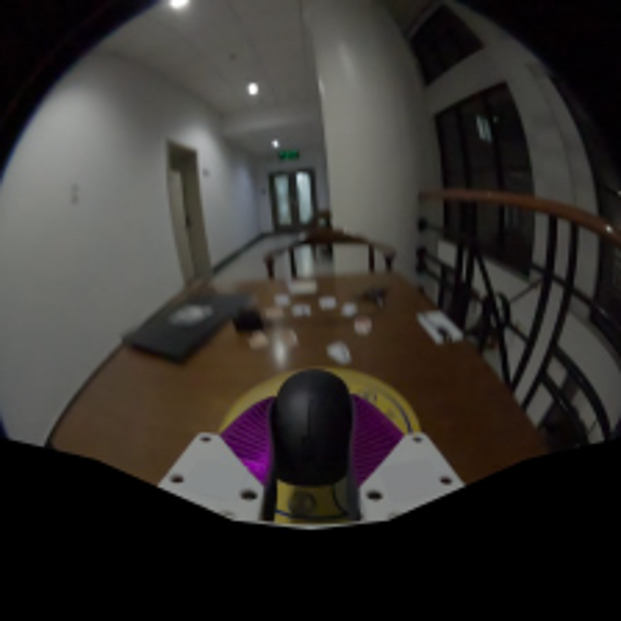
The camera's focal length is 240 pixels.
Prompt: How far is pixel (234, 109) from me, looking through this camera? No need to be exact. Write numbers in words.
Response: Eleven feet.

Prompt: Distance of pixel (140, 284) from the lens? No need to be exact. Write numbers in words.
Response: Seven feet.

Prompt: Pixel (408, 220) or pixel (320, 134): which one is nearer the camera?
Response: Pixel (408, 220).

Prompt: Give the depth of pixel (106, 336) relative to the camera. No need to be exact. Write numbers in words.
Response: Five feet.

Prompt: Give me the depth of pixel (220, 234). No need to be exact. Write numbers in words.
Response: Fourteen feet.

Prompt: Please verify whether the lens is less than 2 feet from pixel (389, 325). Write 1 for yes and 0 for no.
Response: 1

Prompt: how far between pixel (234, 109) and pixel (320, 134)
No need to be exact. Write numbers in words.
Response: Seven feet.

